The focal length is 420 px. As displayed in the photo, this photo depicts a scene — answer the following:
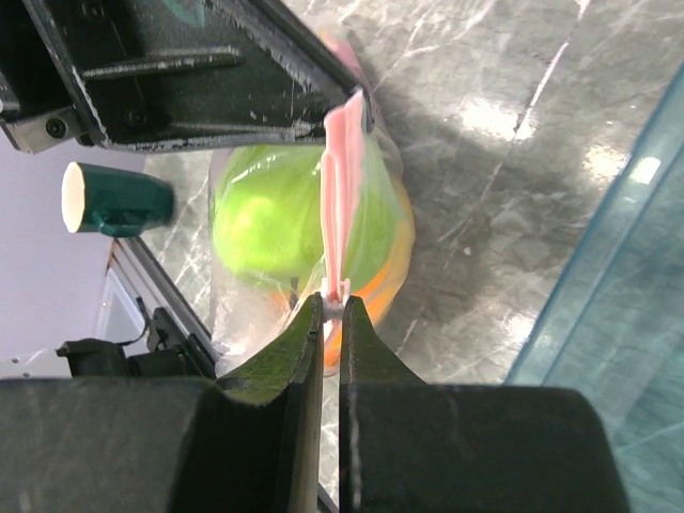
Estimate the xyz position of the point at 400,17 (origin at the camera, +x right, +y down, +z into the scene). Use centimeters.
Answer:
(3.8, -18.0, 31.7)

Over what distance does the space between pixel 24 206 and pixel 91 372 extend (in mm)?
311

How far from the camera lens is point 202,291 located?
515mm

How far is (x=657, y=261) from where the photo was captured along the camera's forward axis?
21.2 cm

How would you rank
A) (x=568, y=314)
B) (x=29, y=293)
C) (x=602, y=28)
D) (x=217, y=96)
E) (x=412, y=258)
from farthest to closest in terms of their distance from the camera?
(x=29, y=293) → (x=412, y=258) → (x=602, y=28) → (x=568, y=314) → (x=217, y=96)

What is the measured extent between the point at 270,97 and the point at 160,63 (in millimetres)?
34

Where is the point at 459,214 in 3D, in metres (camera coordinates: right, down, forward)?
(0.074, -0.027, 0.286)

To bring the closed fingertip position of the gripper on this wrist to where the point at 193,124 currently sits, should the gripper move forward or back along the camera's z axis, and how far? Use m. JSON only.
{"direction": "back", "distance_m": 0.018}

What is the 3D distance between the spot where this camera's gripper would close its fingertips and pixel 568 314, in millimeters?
98

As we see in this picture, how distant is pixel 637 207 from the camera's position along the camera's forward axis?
0.513 feet

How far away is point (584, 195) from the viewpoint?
0.771 feet

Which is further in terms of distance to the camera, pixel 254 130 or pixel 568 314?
pixel 568 314

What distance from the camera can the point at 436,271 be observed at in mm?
298

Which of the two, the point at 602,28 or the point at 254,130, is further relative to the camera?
the point at 602,28

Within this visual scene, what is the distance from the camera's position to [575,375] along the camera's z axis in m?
0.24

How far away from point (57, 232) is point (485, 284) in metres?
0.64

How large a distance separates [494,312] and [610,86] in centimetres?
14.5

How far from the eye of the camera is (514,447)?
3.0cm

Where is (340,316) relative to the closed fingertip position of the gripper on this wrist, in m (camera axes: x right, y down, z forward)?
(0.002, 0.002, -0.009)

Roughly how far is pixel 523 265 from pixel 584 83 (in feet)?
0.36

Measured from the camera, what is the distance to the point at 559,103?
0.797ft

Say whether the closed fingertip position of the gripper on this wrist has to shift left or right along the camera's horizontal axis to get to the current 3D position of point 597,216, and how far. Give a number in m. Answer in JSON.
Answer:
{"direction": "right", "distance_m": 0.101}

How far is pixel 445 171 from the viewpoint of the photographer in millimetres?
293

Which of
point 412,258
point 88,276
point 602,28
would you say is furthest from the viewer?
point 88,276

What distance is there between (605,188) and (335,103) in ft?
0.62

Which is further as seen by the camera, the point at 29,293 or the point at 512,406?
the point at 29,293

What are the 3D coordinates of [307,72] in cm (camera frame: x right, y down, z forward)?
(-1.1, -4.6, 10.5)
